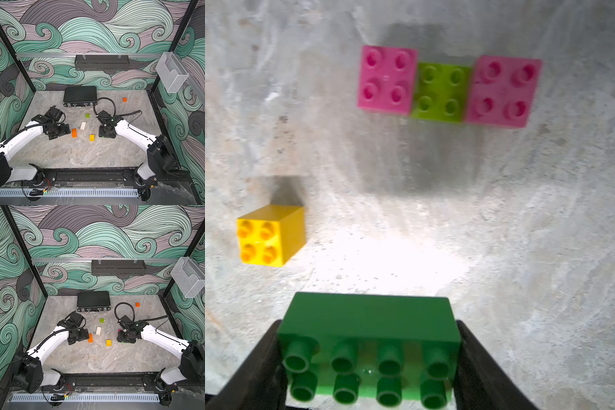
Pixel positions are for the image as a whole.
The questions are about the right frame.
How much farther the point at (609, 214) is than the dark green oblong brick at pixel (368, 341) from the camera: 4.2 inches.
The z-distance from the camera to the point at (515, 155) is 6.8 inches.
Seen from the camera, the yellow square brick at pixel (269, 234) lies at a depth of 5.6 inches.
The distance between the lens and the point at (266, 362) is 2.6 inches.
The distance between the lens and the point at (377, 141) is 6.6 inches.
